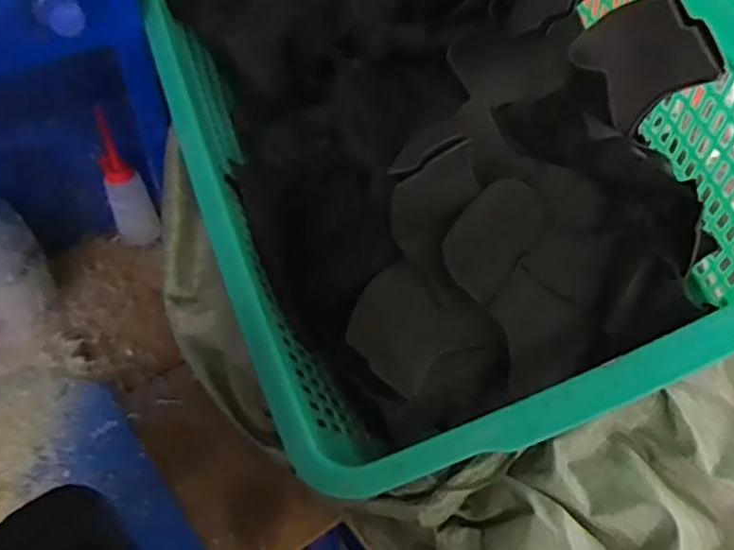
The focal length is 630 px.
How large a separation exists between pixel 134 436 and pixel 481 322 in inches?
14.53

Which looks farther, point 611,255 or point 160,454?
point 160,454

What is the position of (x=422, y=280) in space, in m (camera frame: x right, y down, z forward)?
(0.044, 0.004, 0.505)

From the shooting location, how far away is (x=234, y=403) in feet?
1.979

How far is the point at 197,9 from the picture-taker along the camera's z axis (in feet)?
2.027

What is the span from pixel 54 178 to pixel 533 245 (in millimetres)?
573

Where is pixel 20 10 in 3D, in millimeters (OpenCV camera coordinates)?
(-288, -220, 510)

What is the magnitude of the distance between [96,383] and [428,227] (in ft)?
1.335

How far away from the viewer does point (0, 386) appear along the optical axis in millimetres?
658

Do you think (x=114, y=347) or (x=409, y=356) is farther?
(x=114, y=347)

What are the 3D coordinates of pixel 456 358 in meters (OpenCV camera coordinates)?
(0.072, 0.068, 0.513)

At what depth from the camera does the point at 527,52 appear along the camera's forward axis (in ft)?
1.853

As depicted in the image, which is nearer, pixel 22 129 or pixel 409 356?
pixel 409 356

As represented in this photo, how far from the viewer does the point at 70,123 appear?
689 millimetres

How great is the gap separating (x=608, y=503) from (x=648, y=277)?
7.58 inches

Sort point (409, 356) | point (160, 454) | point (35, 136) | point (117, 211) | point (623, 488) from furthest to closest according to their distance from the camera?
point (117, 211) → point (35, 136) → point (160, 454) → point (623, 488) → point (409, 356)

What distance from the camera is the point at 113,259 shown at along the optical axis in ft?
2.561

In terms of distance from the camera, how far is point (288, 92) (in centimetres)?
64.8

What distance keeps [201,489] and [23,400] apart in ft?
0.719

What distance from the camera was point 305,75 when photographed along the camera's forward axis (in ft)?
2.142

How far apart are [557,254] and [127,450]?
0.451 m

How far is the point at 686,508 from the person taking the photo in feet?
1.757

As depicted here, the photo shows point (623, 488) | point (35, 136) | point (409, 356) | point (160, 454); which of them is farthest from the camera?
point (35, 136)
